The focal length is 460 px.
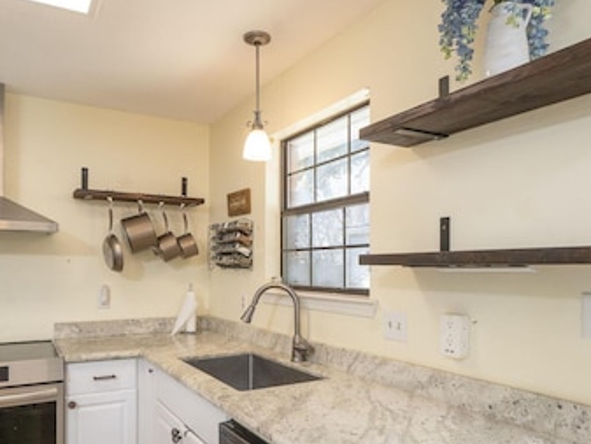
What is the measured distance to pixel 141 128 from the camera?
10.4ft

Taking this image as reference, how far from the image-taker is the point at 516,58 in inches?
49.0

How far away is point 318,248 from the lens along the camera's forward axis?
239 centimetres

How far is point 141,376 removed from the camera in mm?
2388

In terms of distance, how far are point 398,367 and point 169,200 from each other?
1.89 m

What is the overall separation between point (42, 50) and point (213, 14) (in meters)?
0.92

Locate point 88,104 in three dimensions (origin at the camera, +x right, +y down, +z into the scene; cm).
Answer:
(-134, -75, 298)

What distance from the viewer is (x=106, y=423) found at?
90.4 inches

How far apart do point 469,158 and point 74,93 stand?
7.70 feet

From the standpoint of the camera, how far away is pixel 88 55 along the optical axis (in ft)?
7.60

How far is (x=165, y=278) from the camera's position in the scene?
313cm

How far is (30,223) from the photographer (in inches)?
91.1

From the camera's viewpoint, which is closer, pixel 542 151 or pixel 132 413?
pixel 542 151

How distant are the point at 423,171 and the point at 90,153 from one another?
221 cm

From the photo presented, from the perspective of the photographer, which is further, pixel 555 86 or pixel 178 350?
pixel 178 350

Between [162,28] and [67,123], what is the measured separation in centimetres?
122

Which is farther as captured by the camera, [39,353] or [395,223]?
[39,353]

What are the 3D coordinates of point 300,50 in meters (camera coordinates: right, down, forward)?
(0.02, -0.82, 2.32)

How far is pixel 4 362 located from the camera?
2089 millimetres

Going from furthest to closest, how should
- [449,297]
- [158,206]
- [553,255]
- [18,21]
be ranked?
[158,206], [18,21], [449,297], [553,255]

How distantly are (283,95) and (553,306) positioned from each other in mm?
1721

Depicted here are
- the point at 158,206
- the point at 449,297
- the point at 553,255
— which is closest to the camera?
the point at 553,255

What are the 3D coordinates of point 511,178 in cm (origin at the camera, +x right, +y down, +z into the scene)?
(63, -12, 142)
